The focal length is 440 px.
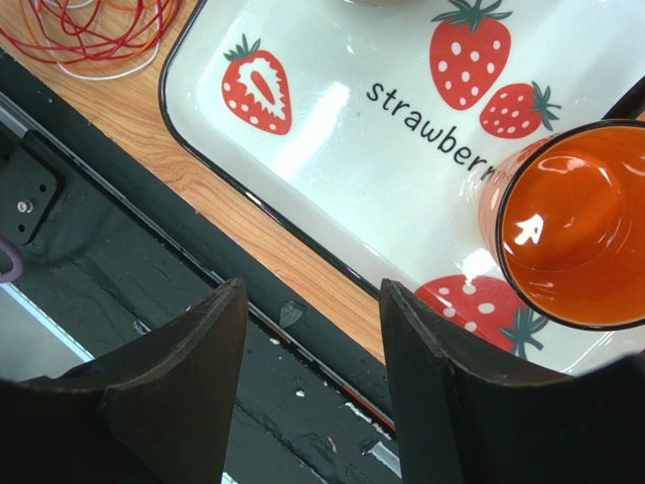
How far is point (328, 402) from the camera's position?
32.1 centimetres

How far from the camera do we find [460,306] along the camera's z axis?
0.942 ft

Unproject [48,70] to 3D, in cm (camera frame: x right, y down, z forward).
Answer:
(-21.1, -13.2, 32.6)

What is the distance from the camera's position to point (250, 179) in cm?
29.5

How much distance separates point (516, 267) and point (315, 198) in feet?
0.435

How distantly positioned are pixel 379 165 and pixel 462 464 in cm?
23.3

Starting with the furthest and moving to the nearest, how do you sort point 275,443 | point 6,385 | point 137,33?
1. point 275,443
2. point 137,33
3. point 6,385

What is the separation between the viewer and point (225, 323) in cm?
11.4

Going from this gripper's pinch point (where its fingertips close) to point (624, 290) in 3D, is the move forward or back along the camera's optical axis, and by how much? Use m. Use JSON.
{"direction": "forward", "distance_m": 0.060}

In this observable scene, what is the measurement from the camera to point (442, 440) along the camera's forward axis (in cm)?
7.4

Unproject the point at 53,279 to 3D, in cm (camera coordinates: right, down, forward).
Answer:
(-22.1, 3.1, 35.0)

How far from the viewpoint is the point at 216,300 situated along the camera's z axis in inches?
4.78

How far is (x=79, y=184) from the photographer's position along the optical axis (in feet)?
1.101

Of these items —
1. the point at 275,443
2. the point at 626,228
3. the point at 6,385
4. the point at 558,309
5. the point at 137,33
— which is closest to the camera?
the point at 6,385

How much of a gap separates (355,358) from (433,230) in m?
0.116

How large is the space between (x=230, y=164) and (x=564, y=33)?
218mm

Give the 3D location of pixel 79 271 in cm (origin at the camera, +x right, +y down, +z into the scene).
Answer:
(-19.7, 2.4, 34.5)

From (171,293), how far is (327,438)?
0.527 ft

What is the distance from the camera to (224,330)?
0.368ft

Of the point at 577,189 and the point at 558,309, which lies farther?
the point at 577,189

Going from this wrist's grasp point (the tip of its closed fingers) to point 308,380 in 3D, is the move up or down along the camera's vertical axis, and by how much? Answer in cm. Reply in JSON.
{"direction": "down", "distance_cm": 8.6}

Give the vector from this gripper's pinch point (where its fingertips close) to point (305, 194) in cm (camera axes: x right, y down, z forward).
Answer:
(-0.8, -4.9, 14.7)

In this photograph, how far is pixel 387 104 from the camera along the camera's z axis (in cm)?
27.7

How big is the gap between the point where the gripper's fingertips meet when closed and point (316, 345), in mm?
195

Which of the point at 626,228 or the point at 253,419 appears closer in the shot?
the point at 626,228

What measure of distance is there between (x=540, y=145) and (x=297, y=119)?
15.6 cm

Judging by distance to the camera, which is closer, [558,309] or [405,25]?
[558,309]
